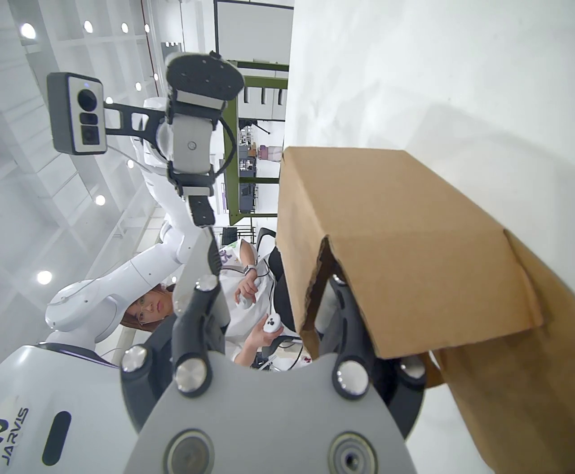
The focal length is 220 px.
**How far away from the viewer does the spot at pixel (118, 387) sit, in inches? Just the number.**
14

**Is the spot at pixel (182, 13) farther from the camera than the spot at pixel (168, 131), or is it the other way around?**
spot at pixel (182, 13)

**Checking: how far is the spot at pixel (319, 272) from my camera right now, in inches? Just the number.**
4

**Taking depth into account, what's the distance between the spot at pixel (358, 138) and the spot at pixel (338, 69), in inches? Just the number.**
3

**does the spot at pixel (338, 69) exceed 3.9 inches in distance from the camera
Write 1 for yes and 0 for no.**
1

